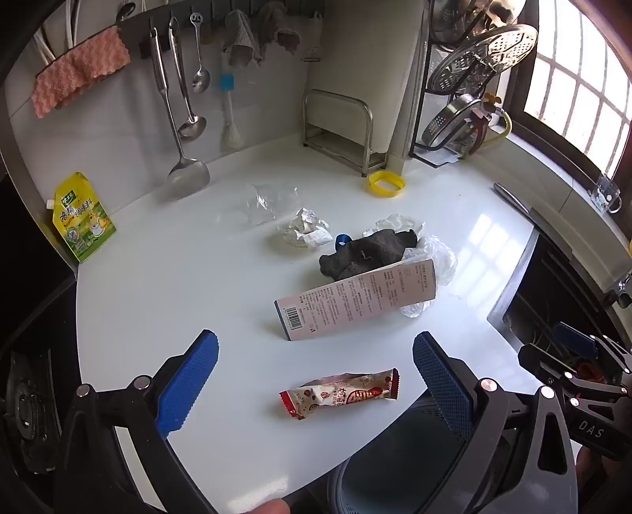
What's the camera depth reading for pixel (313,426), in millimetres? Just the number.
216
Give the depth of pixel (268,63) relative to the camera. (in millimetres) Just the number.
389
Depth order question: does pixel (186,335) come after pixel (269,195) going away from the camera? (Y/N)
N
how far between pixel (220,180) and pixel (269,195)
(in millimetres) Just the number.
187
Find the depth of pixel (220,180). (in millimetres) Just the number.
500
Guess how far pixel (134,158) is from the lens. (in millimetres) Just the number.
359
